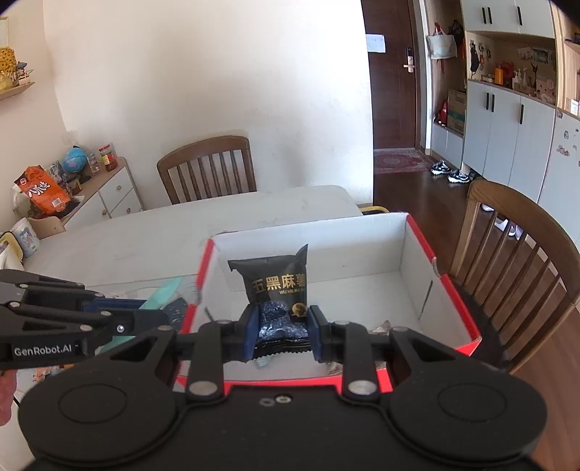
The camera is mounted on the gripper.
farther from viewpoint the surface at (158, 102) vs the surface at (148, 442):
The surface at (158, 102)
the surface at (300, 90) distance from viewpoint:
1086 mm
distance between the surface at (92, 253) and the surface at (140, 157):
838 mm
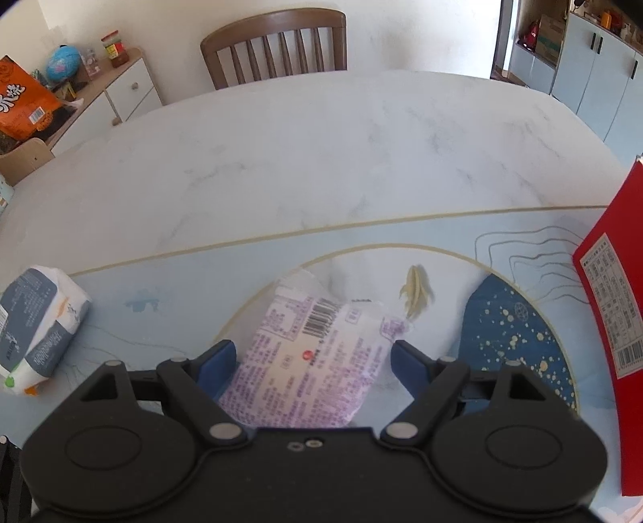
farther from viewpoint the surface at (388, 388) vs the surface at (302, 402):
The surface at (388, 388)
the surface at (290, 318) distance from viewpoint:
142 mm
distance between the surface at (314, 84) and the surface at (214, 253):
283 mm
